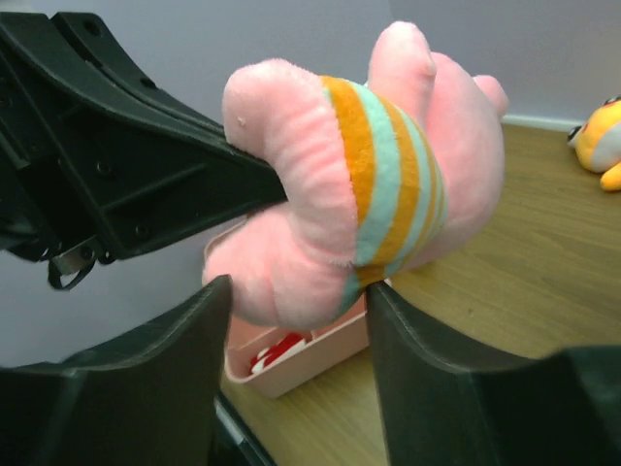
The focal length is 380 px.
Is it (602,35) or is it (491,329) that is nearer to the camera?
(491,329)

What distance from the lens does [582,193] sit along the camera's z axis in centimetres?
56.3

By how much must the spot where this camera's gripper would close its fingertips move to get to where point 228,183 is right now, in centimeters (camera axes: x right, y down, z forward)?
(-2.7, -4.0, 0.1)

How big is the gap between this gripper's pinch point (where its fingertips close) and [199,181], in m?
0.06

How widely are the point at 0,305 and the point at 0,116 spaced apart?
0.51 metres

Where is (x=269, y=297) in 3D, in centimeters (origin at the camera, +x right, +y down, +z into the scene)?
(-1.5, 2.1, 12.7)

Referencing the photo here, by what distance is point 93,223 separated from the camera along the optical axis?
162 millimetres

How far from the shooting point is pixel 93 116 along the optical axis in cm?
14.9

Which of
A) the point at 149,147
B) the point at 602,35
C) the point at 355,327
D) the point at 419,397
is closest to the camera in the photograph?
the point at 419,397

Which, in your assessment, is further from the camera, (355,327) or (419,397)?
(355,327)

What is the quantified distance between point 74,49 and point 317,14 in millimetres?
618

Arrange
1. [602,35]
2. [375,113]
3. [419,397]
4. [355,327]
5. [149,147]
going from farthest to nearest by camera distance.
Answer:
[602,35] > [355,327] > [149,147] > [375,113] > [419,397]

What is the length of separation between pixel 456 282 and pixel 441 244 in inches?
16.78

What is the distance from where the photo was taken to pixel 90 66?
149 mm

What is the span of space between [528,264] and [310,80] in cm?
50.5

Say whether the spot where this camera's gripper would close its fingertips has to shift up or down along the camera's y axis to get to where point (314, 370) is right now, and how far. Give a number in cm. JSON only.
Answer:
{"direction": "down", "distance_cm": 16.0}

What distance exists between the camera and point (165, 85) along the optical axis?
54.9cm

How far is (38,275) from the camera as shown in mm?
526

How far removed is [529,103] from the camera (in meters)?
0.70

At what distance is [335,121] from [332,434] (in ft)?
1.46

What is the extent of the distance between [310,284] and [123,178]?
0.316 ft

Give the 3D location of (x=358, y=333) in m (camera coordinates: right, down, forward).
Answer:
(0.058, 0.125, 0.484)

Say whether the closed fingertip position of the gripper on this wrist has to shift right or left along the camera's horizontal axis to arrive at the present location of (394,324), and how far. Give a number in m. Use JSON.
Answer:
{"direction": "right", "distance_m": 0.027}

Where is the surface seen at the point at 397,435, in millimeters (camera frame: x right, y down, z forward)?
(21, 50, 95)

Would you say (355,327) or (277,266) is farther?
(355,327)

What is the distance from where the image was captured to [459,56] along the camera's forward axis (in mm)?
744

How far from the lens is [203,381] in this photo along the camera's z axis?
0.358 feet
